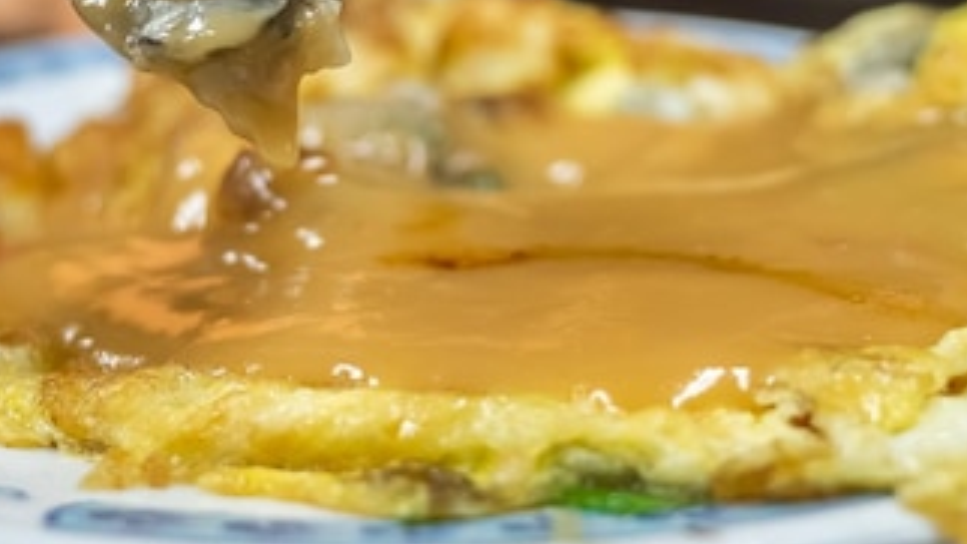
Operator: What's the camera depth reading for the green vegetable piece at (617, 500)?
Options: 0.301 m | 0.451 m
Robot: 0.301 m
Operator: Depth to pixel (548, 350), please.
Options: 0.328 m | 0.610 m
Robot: 0.328 m
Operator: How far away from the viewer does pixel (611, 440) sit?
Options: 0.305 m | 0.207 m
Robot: 0.305 m
